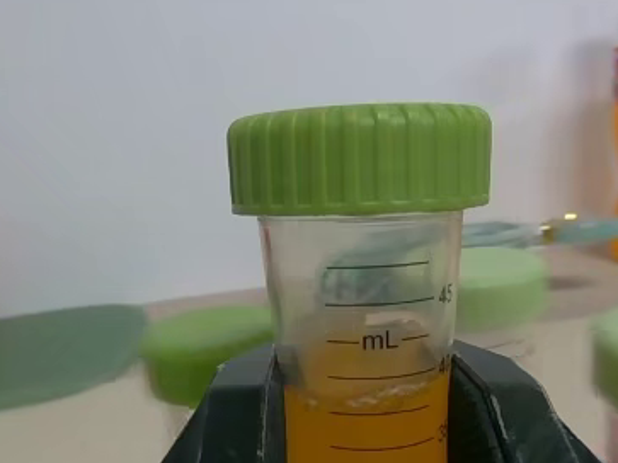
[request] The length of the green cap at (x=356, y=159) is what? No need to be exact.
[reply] approx. 3 centimeters
